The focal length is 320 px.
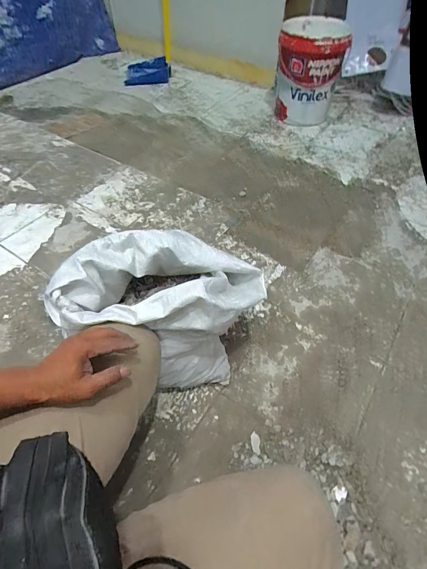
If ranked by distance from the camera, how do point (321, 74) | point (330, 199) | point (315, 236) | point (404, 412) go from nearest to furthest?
point (404, 412) → point (315, 236) → point (330, 199) → point (321, 74)

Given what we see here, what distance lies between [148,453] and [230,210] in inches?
33.96

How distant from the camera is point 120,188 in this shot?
1292mm

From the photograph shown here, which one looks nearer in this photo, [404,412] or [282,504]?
[282,504]

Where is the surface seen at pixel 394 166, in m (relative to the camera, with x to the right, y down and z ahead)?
(0.755, -0.493, 1.346)

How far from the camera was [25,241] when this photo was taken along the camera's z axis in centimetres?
108.4

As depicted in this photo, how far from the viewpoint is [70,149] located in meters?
1.455

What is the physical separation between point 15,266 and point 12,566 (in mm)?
970

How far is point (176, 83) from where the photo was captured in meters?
1.940

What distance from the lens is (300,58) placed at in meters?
1.342

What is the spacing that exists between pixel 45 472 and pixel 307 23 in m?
1.909

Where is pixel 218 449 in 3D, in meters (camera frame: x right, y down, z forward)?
(0.011, 0.353, 0.689)

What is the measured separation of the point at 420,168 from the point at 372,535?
4.281 feet

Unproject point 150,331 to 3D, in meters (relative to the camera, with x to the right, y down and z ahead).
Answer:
(-0.121, 0.091, 0.620)

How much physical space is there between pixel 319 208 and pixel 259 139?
53.2 centimetres

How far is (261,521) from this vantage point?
0.380m

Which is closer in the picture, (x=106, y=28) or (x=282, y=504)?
(x=282, y=504)

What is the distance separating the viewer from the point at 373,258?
103.2cm

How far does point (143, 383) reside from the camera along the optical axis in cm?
54.1

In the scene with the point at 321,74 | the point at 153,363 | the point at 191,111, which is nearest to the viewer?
the point at 153,363

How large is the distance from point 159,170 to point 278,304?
0.840 m

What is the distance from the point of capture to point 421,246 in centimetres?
105.7

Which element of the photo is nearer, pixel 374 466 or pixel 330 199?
pixel 374 466
